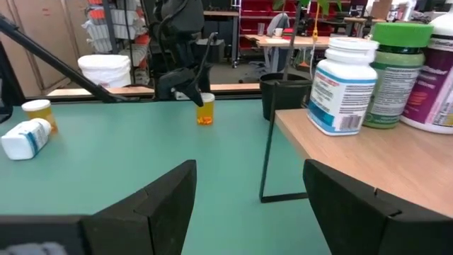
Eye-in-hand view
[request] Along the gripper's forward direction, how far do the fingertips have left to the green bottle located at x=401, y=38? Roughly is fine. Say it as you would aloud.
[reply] Five inches
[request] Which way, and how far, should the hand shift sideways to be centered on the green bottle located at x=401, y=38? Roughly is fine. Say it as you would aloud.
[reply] Five inches right
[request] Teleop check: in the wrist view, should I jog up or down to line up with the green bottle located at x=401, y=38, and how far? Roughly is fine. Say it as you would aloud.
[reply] Two inches up
